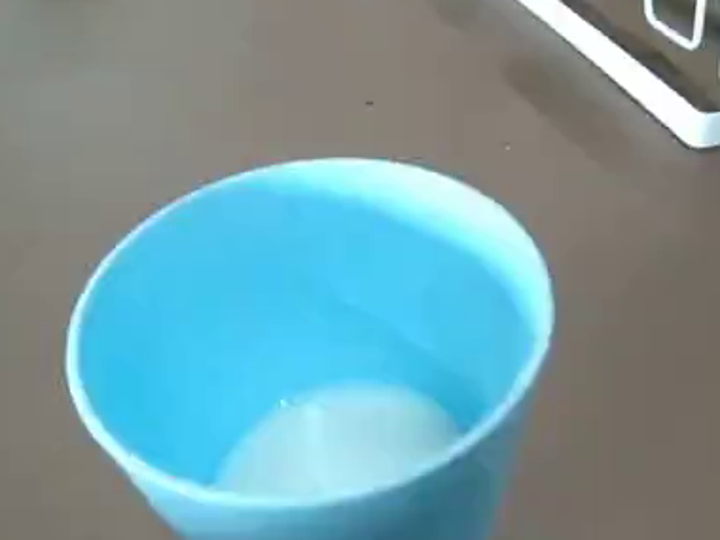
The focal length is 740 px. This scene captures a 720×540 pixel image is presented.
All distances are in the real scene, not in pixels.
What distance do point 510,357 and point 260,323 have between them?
5.4 cm

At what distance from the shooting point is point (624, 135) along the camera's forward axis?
0.966 ft

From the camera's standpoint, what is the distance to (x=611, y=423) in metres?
0.191

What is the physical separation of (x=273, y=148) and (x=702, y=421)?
7.70 inches

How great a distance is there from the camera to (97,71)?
0.380 m

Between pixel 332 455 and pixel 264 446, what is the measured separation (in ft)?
0.052

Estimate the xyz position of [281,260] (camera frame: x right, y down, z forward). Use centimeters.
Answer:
(-1.6, -0.2, 15.0)

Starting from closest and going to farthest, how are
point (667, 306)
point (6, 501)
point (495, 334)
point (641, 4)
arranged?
point (495, 334), point (6, 501), point (667, 306), point (641, 4)

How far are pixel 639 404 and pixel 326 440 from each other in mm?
89

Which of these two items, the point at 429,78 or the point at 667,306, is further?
the point at 429,78

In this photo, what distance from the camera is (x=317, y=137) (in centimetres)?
31.2

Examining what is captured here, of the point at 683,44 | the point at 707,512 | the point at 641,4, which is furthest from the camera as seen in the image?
the point at 641,4

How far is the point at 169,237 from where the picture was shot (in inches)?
5.31

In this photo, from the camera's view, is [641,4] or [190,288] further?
[641,4]

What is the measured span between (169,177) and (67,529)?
156mm

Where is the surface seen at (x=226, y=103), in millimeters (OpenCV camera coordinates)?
(-61, -77, 342)

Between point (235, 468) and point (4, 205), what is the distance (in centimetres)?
18.9

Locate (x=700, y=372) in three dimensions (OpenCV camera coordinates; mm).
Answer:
(95, 29, 201)

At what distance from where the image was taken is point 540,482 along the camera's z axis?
0.590 ft

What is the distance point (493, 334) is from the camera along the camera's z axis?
5.42 inches

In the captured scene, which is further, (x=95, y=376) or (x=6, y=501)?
(x=6, y=501)

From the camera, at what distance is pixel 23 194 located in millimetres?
300

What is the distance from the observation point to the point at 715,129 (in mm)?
277
